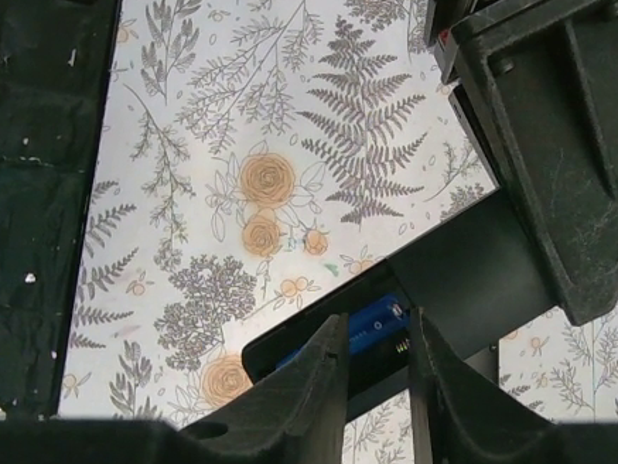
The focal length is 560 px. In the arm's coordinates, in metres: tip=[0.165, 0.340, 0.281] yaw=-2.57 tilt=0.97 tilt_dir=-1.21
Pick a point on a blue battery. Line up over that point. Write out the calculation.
Blue battery: pixel (386, 319)
Where the gripper would land: (370, 323)
Gap right in the picture ≈ 0.004 m
Gap up in the picture ≈ 0.001 m
Picture right, in the arm's axes = (cos(yaw), sin(yaw)) = (cos(-2.57), sin(-2.57)) = (-0.841, -0.541)
Picture up, in the arm's axes = (-sin(yaw), cos(yaw)) = (0.541, -0.841)
Move = gap right · picture right + gap up · picture up = 0.004 · (-0.841, -0.541) + 0.001 · (0.541, -0.841) = (-0.003, -0.003) m
Target = tip + move = (0.165, 0.340) + (-0.003, -0.003) = (0.162, 0.337) m
Length of the move = √((-0.003)² + (-0.003)²) = 0.004 m
Lined up to begin with (within 0.02 m)? 0.004 < 0.02, so yes
